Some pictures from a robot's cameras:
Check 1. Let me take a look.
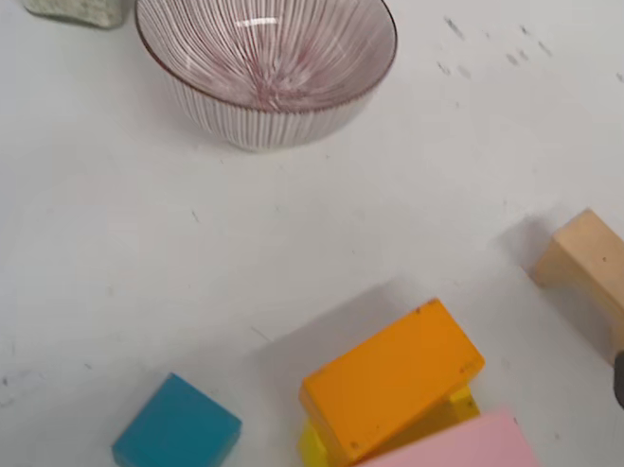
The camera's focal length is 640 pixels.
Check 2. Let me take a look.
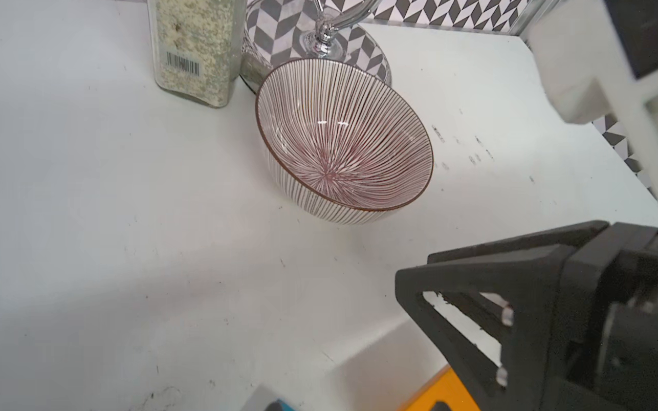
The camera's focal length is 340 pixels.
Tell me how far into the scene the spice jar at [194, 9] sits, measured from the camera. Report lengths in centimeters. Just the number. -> 21.1
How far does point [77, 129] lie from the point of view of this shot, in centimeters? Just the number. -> 22.3
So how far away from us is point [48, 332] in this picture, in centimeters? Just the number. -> 16.3
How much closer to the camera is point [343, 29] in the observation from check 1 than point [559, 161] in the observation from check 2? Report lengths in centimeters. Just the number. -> 8.1
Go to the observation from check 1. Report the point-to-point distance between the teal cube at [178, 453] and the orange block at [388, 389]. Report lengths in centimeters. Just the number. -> 7.1
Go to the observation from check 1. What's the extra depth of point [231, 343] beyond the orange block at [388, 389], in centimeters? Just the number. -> 4.9
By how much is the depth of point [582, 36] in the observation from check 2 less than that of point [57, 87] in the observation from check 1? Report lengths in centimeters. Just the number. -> 22.9
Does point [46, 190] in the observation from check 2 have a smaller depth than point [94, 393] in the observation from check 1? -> yes
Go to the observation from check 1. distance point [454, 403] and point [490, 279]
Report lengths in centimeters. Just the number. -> 8.5
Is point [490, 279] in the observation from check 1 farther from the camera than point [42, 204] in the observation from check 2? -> yes
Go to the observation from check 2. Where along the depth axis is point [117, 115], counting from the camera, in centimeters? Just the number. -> 23.7
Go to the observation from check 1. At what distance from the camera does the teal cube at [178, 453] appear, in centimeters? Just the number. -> 22.2
